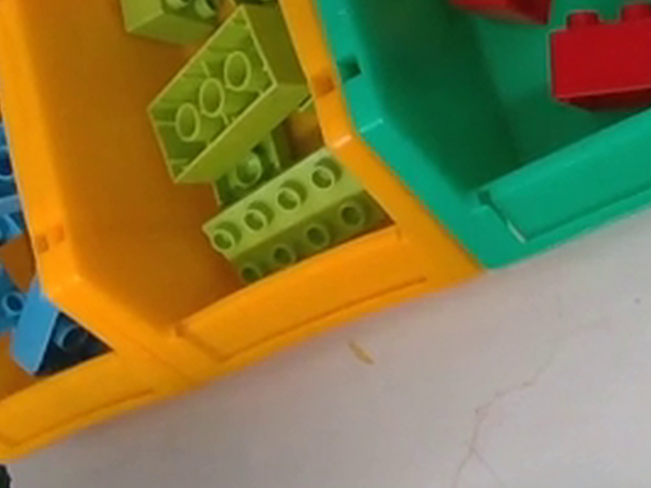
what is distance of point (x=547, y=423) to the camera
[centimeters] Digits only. 30.3
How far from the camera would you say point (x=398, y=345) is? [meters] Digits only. 0.335
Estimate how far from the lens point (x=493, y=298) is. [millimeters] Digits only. 313
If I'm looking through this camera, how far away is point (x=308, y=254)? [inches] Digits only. 13.4
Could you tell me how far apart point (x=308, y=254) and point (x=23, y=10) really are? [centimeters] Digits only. 12.9
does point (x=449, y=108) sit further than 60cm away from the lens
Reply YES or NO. NO
